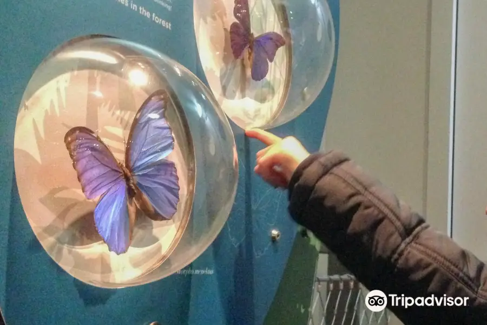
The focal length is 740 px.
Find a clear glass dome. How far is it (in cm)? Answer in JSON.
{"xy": [111, 115], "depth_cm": 64.9}
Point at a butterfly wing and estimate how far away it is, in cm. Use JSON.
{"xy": [153, 158], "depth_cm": 63.6}
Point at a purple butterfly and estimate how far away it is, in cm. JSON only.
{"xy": [131, 175], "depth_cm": 62.4}
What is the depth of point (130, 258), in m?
0.651
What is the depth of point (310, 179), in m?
0.735
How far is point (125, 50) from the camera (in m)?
0.664
